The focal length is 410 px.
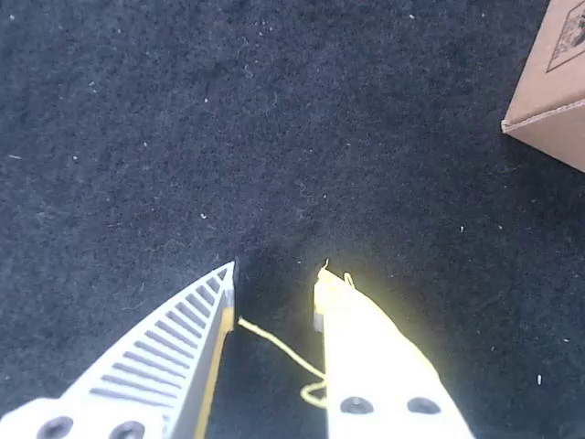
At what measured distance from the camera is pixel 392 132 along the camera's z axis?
14.3 cm

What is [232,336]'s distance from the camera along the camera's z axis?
0.444 ft

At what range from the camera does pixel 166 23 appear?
0.452 ft

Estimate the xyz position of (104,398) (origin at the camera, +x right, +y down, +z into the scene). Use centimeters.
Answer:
(-3.2, 3.3, 7.5)

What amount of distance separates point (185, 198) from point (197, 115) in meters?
0.028

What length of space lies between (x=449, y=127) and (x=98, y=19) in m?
0.123

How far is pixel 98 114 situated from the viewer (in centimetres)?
13.5

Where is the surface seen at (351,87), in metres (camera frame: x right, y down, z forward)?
(0.024, -0.043, 0.142)

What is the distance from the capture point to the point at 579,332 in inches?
5.70

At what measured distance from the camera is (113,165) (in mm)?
134

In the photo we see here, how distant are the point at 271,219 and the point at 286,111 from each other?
0.037m

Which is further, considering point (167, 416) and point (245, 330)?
point (245, 330)

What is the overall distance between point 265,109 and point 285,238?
4.4cm

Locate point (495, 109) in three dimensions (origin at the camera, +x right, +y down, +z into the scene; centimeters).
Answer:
(7.5, -3.7, 14.7)

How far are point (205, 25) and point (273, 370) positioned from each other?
11.6cm

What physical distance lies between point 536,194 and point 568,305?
0.040 meters

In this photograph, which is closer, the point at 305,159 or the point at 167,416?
the point at 167,416

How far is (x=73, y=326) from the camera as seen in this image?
131 mm

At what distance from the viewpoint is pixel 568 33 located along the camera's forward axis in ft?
0.419

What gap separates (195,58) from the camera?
0.452 ft
